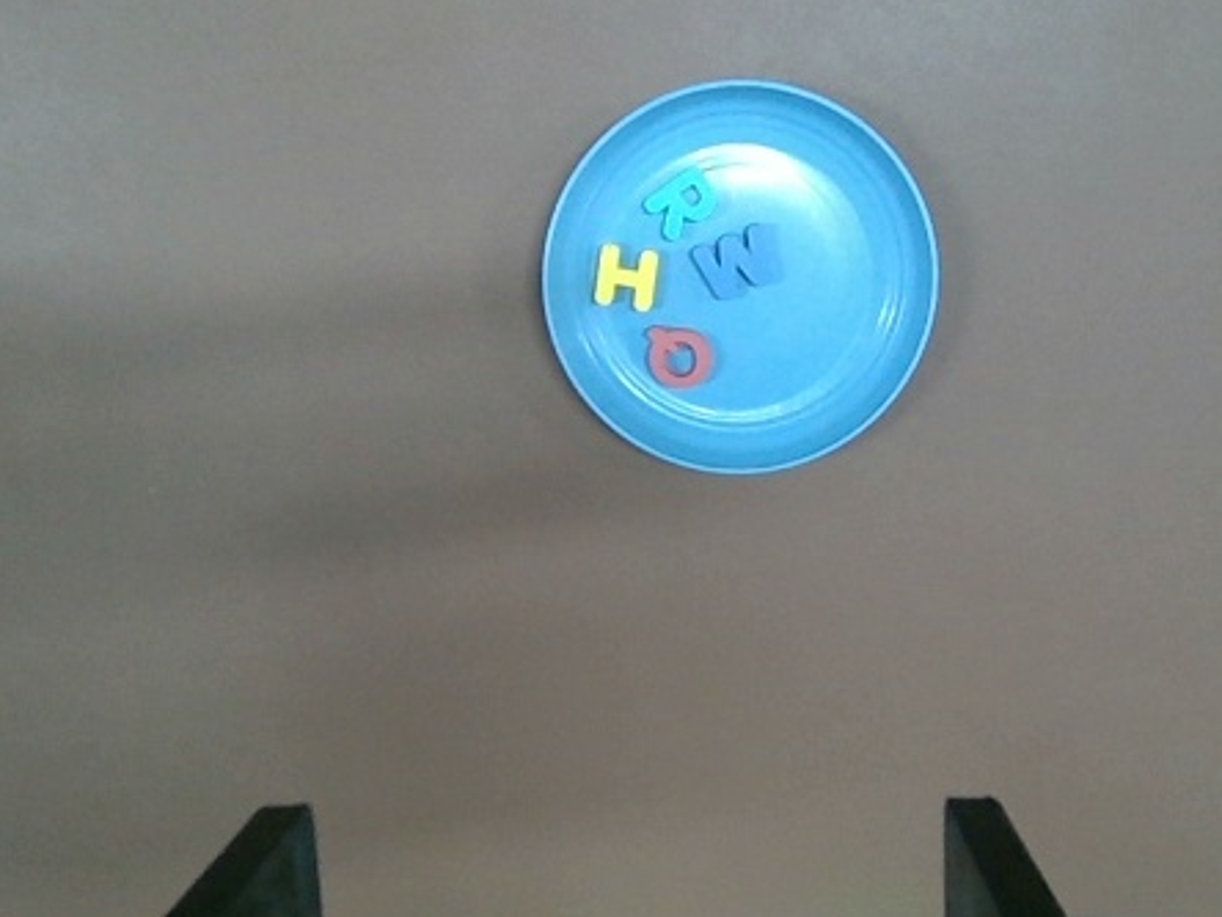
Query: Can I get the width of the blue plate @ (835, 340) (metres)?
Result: About 0.197 metres
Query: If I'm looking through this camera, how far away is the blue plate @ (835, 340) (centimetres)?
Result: About 55.5 centimetres
